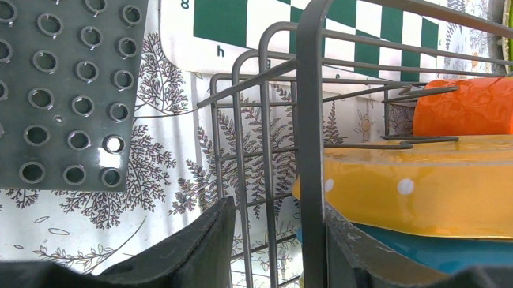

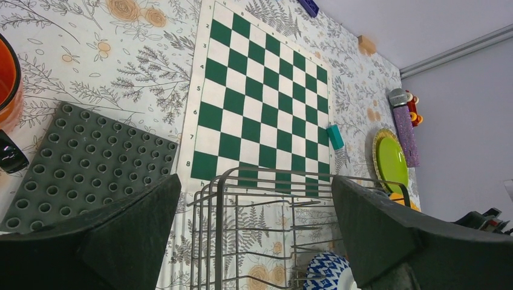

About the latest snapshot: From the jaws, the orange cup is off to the left as seen in the photo.
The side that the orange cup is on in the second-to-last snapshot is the right.
